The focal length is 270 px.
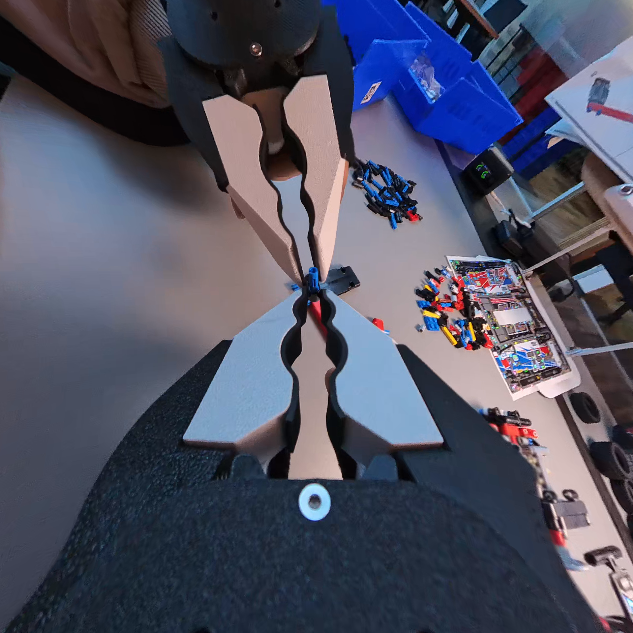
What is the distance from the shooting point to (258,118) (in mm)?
133

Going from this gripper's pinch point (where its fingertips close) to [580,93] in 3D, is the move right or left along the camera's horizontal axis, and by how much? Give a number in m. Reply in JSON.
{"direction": "right", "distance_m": 0.314}

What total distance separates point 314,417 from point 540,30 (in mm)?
5941

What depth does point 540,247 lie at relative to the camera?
0.484 meters

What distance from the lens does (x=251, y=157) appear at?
134 millimetres

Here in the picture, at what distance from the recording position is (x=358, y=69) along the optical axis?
0.299 m

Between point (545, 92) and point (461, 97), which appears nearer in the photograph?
point (461, 97)

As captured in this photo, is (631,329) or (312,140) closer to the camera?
(312,140)

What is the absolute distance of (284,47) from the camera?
12.8 centimetres

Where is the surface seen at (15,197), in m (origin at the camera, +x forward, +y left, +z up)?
(0.155, 0.176, 0.070)

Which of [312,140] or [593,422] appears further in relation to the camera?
[593,422]

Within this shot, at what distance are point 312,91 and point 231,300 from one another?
5.22 inches

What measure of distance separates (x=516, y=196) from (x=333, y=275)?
14.273 feet

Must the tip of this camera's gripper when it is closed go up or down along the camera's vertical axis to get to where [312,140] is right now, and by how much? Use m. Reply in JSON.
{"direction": "up", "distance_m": 0.075}

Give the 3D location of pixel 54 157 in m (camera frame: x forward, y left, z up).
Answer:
(0.175, 0.173, 0.105)

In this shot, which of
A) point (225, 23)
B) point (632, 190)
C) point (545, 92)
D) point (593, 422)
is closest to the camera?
point (225, 23)

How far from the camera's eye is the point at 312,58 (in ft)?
0.435

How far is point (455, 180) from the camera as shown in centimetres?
53.2

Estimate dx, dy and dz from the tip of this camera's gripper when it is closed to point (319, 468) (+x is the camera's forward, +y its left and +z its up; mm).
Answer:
(23, -2, -115)

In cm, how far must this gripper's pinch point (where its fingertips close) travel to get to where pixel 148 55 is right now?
21.0

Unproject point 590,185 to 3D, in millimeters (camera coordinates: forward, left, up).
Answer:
(321, -332, 159)

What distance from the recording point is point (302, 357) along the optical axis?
8.02 inches

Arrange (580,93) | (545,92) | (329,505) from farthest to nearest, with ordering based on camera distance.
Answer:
(545,92), (580,93), (329,505)

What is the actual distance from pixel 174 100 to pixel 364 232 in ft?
0.724

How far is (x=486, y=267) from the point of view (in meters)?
0.416

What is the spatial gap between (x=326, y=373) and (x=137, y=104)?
0.854 feet

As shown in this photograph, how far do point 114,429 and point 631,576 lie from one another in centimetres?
52.1
